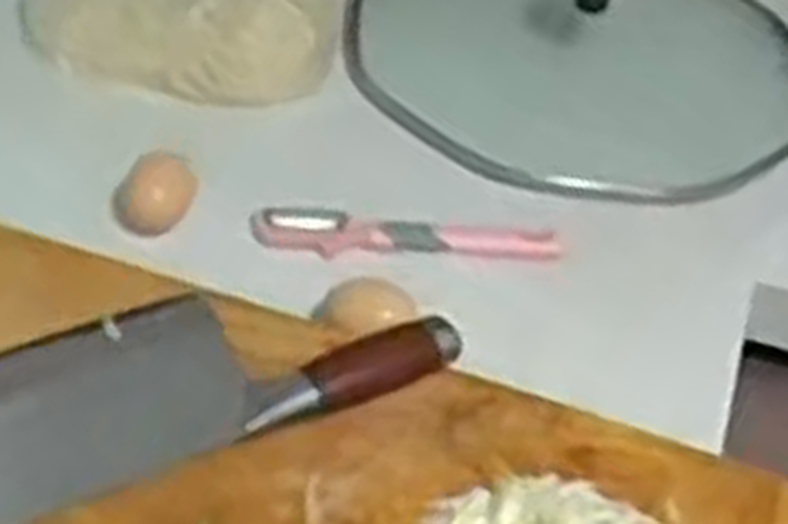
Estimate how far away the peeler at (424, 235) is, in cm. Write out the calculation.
Opposite edges: (249, 225), (557, 257)
Actual size ~ 18.2 cm
Size in the image = sqrt((557 - 249)**2 + (257 - 225)**2) = 310 px
Focal length ~ 1600 px
Distance = focal length * actual size / size in the image = 1600 * 18.2 / 310 = 93.9 cm
